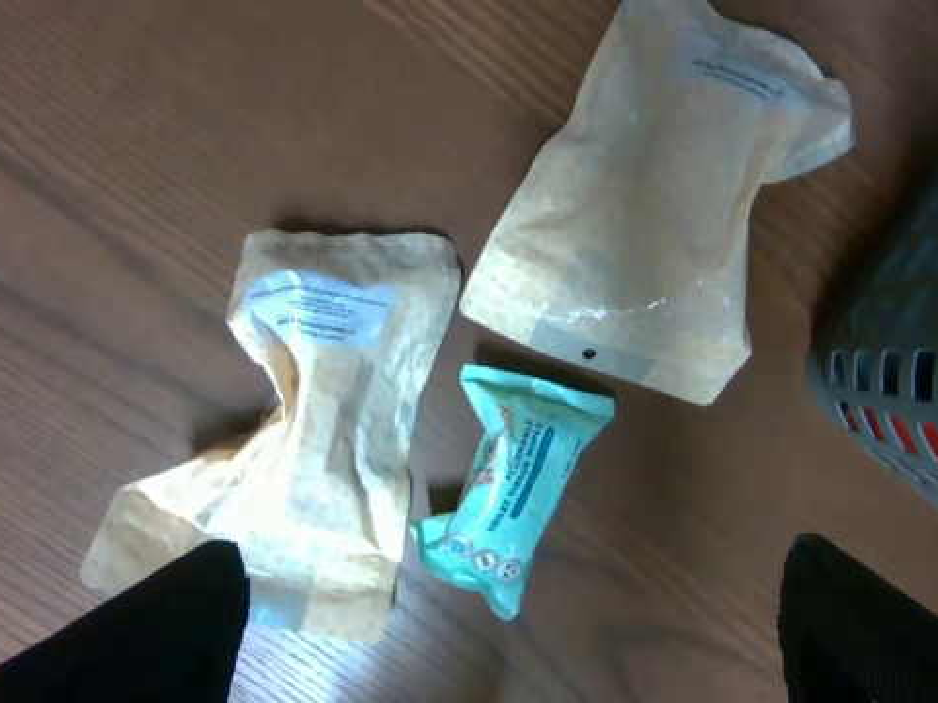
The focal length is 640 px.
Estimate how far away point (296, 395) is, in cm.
30.4
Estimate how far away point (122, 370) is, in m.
0.35
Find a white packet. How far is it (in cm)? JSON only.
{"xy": [710, 114], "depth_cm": 31.5}
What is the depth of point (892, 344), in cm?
27.5
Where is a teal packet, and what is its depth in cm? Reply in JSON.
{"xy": [544, 418], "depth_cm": 32.5}
